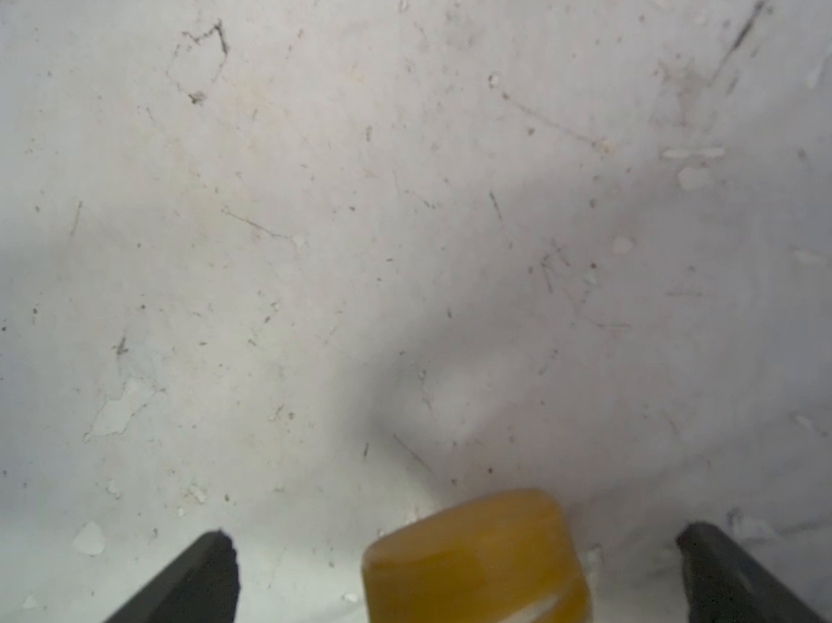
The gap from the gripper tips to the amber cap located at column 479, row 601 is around 1cm.
